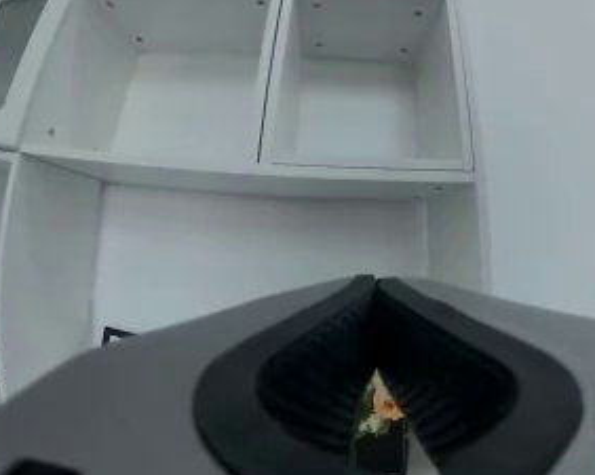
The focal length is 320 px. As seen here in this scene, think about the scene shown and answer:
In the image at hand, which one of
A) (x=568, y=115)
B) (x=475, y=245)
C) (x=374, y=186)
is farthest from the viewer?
(x=568, y=115)

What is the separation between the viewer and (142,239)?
0.69m

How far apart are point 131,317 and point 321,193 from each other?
0.48 m

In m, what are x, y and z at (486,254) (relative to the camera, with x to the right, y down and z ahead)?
(0.234, 0.034, 0.370)

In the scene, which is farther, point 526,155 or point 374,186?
point 526,155

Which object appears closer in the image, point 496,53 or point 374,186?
point 374,186

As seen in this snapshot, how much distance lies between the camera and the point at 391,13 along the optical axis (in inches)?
17.60

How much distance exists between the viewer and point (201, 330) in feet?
0.30

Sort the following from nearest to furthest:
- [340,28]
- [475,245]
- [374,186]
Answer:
[475,245], [374,186], [340,28]

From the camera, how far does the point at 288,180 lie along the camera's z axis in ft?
1.46

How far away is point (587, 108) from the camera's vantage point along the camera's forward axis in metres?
0.57

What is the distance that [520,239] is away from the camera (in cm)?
60.0

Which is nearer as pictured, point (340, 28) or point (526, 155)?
point (340, 28)

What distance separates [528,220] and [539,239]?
51mm

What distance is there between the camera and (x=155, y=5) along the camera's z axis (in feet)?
1.64

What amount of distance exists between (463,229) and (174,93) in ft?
2.16

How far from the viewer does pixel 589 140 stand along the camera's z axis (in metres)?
0.58

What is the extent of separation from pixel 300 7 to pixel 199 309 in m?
0.61

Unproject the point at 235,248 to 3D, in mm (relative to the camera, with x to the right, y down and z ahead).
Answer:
(-123, 22, 668)

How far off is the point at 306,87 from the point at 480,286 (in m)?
0.52

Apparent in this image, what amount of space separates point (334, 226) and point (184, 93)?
17.50 inches

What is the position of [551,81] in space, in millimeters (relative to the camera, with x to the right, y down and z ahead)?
(654, -368, 585)

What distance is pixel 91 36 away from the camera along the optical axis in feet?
1.73
